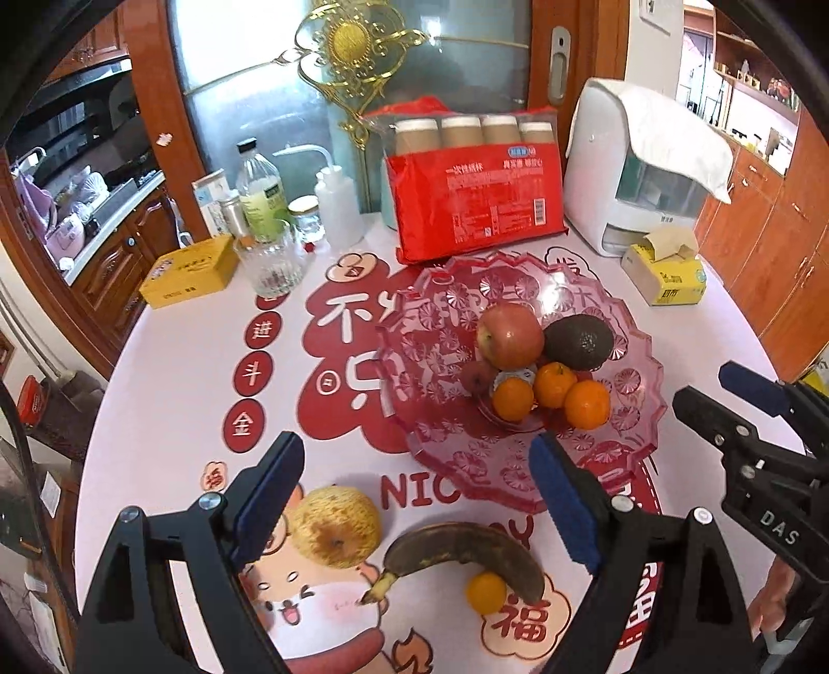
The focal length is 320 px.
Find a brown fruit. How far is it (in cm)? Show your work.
Position in the image: (479, 373)
Edge pixels: (469, 392), (484, 361)
Apparent span = sqrt((484 - 469)^2 + (392 - 361)^2) = 34 px
Physical span ≈ 3.3 cm
Distance = focal length * physical span / apparent span = 320 * 3.3 / 34 = 31.1 cm
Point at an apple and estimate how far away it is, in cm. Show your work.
Position in the image: (511, 338)
Edge pixels: (501, 303), (517, 369)
Apparent span = sqrt((517 - 501)^2 + (369 - 303)^2) = 68 px
Physical span ≈ 6.6 cm
Distance = focal length * physical span / apparent span = 320 * 6.6 / 68 = 31.1 cm
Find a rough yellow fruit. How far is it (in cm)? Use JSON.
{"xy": [335, 527], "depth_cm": 19.3}
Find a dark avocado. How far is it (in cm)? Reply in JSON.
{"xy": [580, 342], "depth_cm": 27.3}
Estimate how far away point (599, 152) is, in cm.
33.9
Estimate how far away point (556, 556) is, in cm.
21.3
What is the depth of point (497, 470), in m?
0.23
